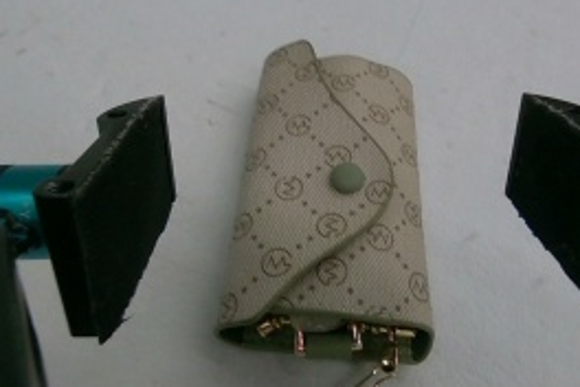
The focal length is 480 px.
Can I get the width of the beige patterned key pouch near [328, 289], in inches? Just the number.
2.2
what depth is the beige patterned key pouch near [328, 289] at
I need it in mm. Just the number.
130
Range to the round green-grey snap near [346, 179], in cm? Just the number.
14.1
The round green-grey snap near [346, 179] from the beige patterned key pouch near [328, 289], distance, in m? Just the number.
0.032
